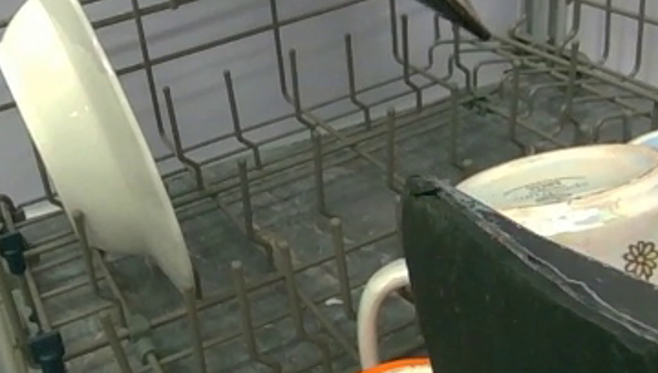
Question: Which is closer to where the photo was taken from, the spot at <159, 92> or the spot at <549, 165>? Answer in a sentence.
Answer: The spot at <549, 165> sits closer.

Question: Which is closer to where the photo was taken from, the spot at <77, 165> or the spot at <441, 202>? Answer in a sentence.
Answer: The spot at <441, 202> sits closer.

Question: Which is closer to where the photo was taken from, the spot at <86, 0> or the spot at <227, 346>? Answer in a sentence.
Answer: The spot at <227, 346> sits closer.

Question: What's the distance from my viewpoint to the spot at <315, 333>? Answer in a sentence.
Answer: I'd say 46.4 cm.

